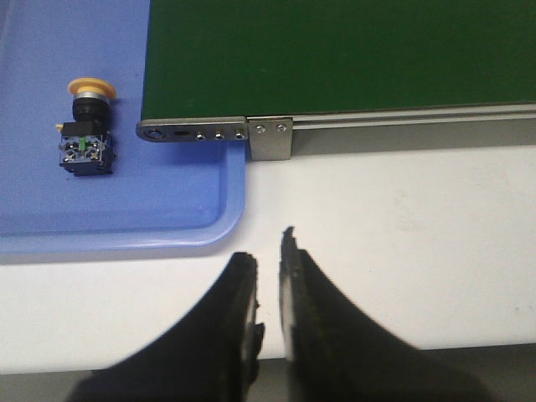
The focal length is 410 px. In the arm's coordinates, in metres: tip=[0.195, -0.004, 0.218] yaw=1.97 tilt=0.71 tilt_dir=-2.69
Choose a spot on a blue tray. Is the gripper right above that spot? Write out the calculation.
Blue tray: at (170, 194)
Where the gripper would land: (270, 324)
Error right in the image ≈ -0.086 m
Error up in the image ≈ 0.102 m
Image right, in the arm's axes = (cos(yaw), sin(yaw)) = (cos(1.97), sin(1.97)) = (-0.389, 0.921)
Image up, in the arm's axes = (-sin(yaw), cos(yaw)) = (-0.921, -0.389)
Move = error right · image right + error up · image up = -0.086 · (-0.389, 0.921) + 0.102 · (-0.921, -0.389) = (-0.060, -0.119) m
New position = tip + move = (0.195, -0.004) + (-0.060, -0.119) = (0.135, -0.123) m
Distance to move = √((-0.060)² + (-0.119)²) = 0.133 m
Lined up (within 0.02 m)? 0.133 ≥ 0.02, so no
